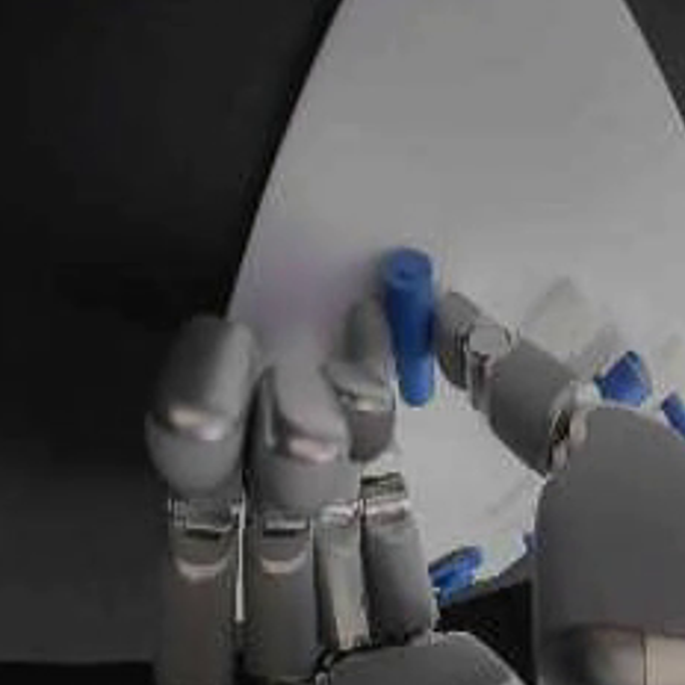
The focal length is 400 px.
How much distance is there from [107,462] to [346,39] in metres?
0.162

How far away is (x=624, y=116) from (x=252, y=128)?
4.26 inches

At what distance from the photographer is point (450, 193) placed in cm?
10.9

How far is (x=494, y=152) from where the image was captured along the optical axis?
10.2 cm

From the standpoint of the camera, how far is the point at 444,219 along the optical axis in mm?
115

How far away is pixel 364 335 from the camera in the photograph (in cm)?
12.8

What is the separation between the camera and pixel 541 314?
14.6cm

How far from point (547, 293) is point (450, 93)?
8.1 cm

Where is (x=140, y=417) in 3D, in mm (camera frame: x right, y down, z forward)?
(-83, 22, 152)

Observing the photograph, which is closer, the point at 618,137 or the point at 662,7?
the point at 662,7

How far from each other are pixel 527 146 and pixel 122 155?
10.9 cm

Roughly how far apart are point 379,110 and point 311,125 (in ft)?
0.054

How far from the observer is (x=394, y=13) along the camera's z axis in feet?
0.257

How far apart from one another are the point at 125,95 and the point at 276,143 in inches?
1.56

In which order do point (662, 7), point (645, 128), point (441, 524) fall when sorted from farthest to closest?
point (441, 524) > point (645, 128) > point (662, 7)

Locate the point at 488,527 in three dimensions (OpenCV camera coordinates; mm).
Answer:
(117, 121, 291)

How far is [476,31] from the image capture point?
0.082m

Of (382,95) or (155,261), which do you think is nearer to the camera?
(382,95)

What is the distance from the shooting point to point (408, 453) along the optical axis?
193 mm

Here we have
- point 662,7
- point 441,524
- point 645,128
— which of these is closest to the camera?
point 662,7

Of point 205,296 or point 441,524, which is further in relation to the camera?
point 441,524

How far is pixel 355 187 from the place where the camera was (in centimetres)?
10.5

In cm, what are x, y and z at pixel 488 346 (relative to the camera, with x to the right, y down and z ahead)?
(4.0, 0.1, 10.5)
